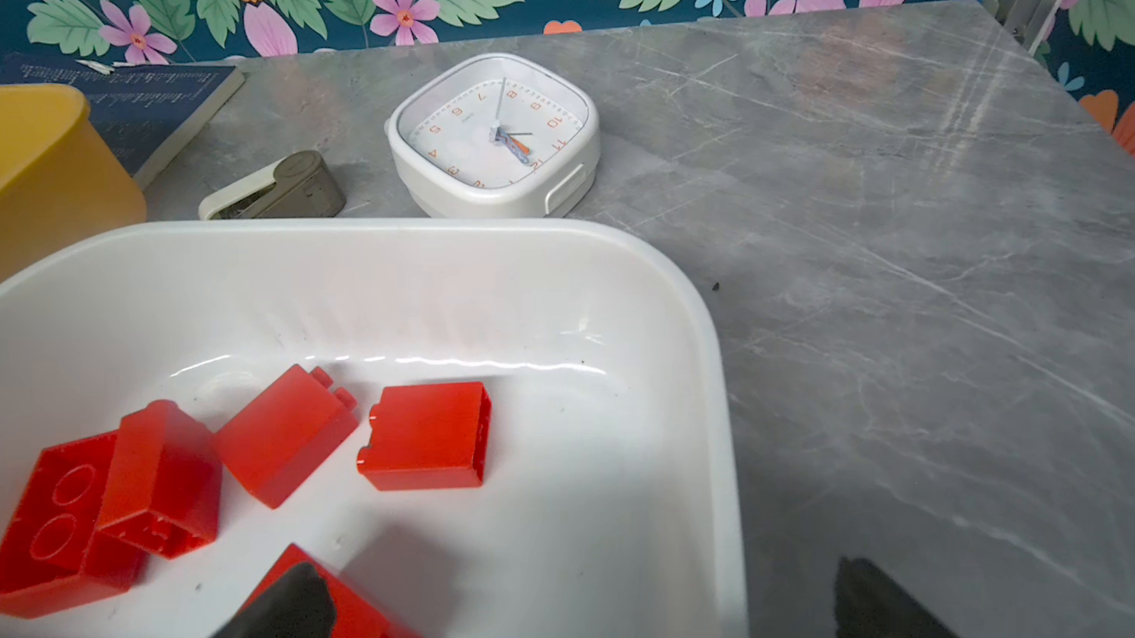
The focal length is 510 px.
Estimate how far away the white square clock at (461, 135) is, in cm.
24.9
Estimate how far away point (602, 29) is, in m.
0.41
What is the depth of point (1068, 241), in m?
0.23
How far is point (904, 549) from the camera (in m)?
0.16
